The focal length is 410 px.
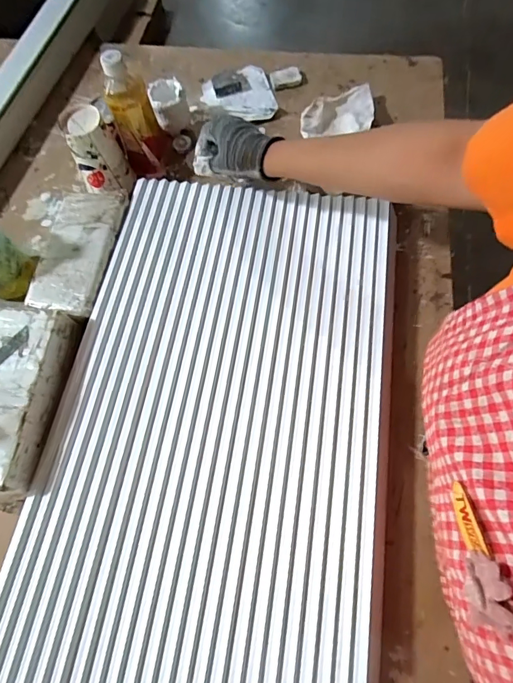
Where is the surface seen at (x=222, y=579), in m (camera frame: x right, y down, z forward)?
(-0.042, 0.294, 0.513)

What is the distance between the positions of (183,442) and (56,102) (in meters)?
0.69

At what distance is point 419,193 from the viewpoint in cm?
42.5

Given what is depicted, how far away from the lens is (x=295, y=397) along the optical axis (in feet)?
2.05

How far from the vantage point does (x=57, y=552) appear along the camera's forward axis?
497 mm

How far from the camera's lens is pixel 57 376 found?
519mm

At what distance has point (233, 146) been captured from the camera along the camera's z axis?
53.8cm

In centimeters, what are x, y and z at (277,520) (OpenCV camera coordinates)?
(2.8, 24.1, 55.8)

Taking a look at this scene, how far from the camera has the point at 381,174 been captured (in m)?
0.44

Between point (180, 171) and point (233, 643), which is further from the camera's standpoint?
point (180, 171)

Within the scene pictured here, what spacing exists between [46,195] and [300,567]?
71.2 centimetres

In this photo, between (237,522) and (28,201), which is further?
(28,201)

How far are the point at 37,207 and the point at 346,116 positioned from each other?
0.55 m

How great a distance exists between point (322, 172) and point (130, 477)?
0.47 m

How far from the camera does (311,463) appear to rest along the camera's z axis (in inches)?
23.37

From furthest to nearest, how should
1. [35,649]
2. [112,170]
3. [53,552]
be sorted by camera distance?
1. [112,170]
2. [53,552]
3. [35,649]

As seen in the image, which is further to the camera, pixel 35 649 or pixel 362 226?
pixel 362 226

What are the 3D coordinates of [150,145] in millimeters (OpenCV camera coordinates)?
(-170, -314, 663)

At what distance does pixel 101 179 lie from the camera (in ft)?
2.17

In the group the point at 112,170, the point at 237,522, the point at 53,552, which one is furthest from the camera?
the point at 112,170

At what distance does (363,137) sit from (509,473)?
15.00 inches

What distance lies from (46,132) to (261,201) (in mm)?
478

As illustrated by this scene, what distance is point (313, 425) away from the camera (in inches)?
24.02
